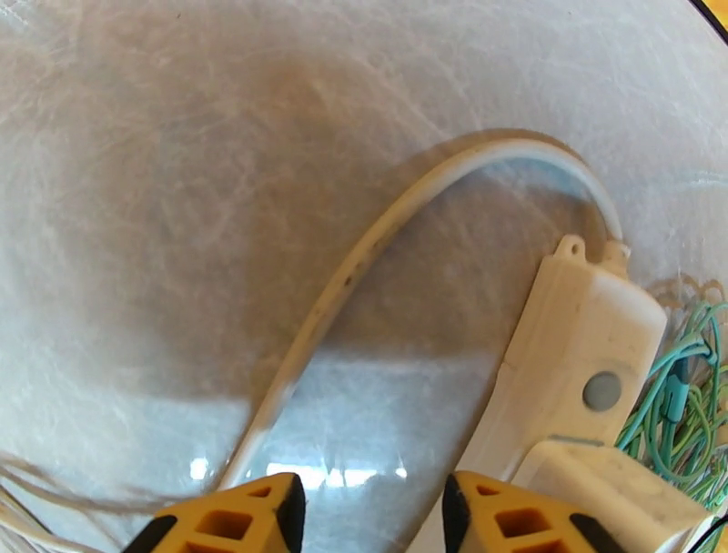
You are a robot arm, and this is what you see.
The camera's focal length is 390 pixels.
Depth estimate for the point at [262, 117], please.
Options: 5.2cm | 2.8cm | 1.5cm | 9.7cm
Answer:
9.7cm
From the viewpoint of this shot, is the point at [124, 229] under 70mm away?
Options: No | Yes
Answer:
No
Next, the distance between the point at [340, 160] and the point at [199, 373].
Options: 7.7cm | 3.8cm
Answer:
7.7cm
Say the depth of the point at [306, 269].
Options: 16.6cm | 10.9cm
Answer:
10.9cm
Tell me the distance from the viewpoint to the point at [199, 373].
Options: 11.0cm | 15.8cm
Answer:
11.0cm
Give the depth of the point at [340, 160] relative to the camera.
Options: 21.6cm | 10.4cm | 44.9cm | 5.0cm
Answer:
10.4cm
